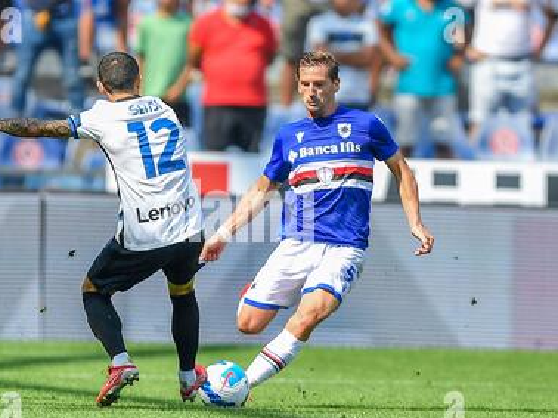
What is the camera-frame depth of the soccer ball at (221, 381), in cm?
988.3
